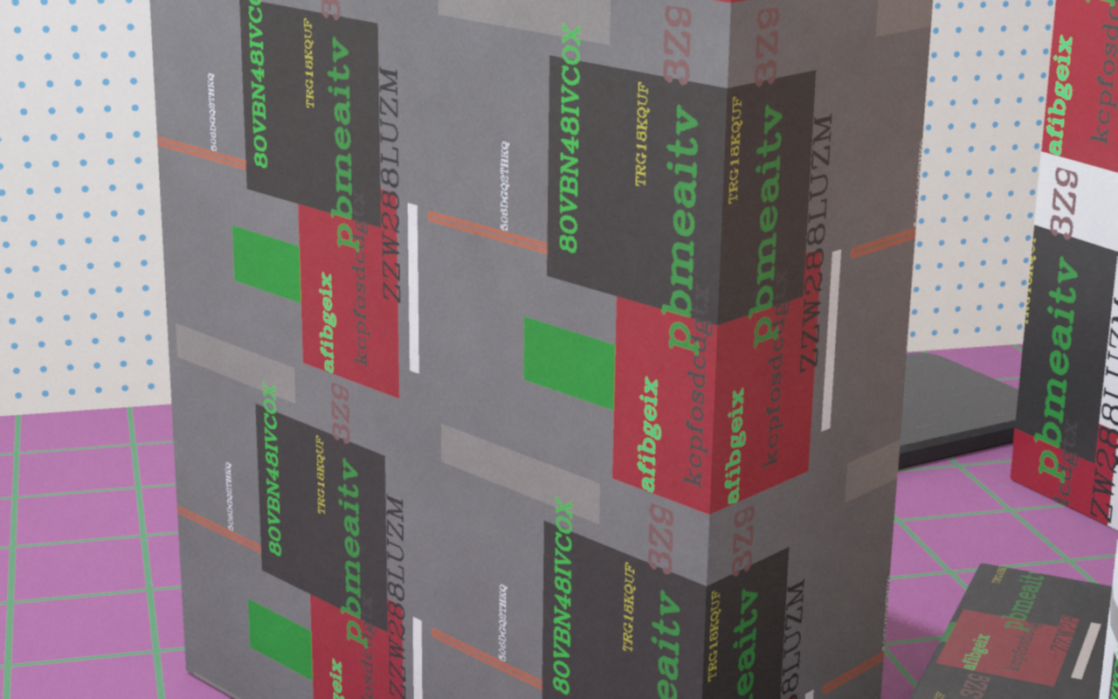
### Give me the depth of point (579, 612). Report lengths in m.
0.387

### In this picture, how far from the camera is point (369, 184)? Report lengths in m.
0.403

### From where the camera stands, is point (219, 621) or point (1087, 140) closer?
point (219, 621)

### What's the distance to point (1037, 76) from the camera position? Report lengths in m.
1.077

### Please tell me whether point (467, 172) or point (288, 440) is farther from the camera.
point (288, 440)

